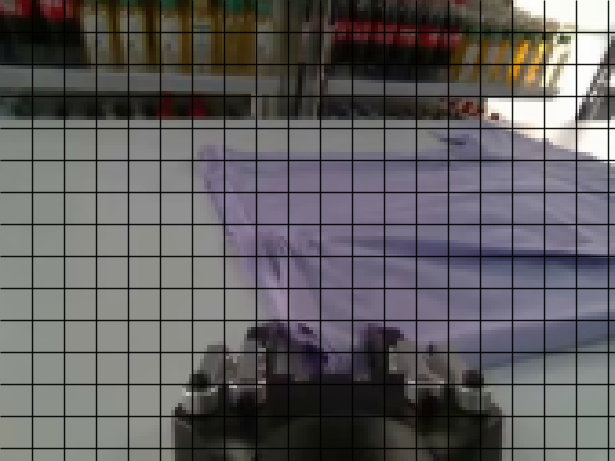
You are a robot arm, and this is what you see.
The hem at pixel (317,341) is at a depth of 9in.
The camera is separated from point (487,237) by 13in.
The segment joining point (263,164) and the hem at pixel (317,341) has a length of 9in.
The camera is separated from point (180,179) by 14in.
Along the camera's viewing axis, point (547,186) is 18in out.
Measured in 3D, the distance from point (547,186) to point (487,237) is 7in.
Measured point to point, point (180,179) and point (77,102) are 36in apart.
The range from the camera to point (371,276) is 11in.
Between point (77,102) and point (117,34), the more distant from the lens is point (77,102).
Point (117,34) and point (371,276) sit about 34in from each other.
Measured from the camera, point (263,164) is 16in away.
